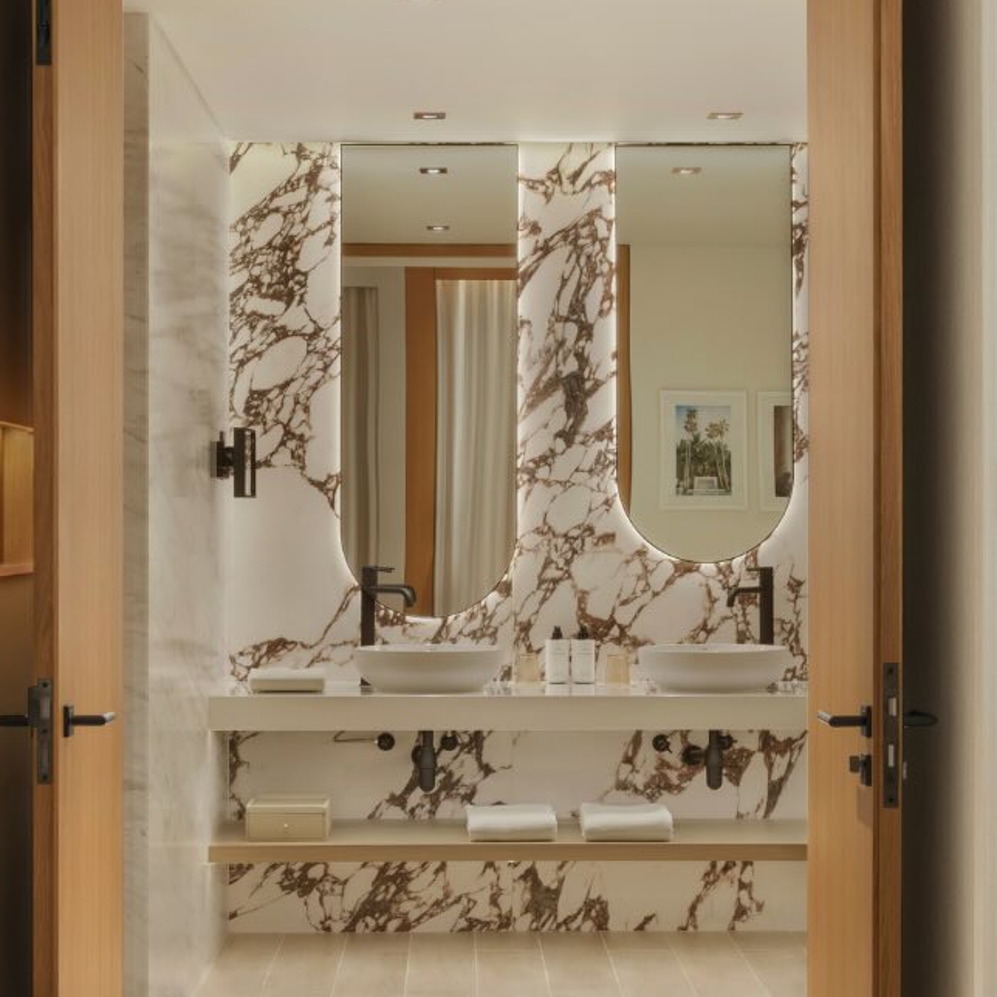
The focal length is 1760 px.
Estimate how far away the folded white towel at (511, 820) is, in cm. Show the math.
Endpoints: (465, 822), (558, 822)
True size ≈ 27.1 cm
Apparent size = 558 − 465 = 93 px
Distance = focal length × true size ÷ apparent size = 1760 × 27.1 ÷ 93 = 512.9 cm
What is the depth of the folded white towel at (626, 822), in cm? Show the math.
Endpoints: (579, 822), (673, 822)
True size ≈ 27.6 cm
Apparent size = 673 − 579 = 94 px
Distance = focal length × true size ÷ apparent size = 1760 × 27.6 ÷ 94 = 516.8 cm
